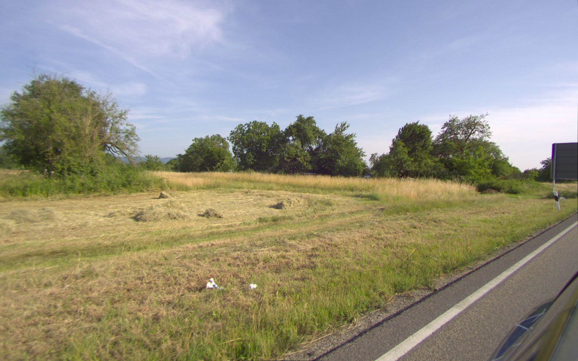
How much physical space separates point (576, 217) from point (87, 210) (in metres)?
20.2

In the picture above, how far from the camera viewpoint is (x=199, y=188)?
25261mm

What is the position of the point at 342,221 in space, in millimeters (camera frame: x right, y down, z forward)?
(2199, 1619, 11408)

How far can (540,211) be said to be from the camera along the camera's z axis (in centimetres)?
1333

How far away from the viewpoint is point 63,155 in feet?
63.3

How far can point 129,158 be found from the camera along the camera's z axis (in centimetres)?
2515

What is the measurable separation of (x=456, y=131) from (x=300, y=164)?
25435 millimetres

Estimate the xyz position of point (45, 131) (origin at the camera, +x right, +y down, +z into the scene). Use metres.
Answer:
(-15.63, -2.88, 19.53)

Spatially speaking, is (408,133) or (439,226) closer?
(439,226)

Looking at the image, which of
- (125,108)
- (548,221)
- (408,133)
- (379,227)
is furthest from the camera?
(408,133)

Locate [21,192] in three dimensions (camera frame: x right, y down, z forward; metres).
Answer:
(-14.17, 0.78, 16.06)

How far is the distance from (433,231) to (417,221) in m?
2.86

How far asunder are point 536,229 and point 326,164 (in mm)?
39402

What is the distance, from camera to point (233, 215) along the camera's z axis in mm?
12989

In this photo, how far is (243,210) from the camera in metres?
14.2

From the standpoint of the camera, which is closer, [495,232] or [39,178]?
[495,232]

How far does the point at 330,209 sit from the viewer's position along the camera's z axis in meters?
14.8

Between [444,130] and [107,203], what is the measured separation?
47.2m

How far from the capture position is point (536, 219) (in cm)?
1094

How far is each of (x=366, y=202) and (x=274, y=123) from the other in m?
51.4

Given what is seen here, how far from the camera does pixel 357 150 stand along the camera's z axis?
166 feet

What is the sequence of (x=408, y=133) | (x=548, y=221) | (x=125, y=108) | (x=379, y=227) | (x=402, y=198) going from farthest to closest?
(x=408, y=133) > (x=125, y=108) > (x=402, y=198) > (x=548, y=221) > (x=379, y=227)

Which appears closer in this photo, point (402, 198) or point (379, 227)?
point (379, 227)
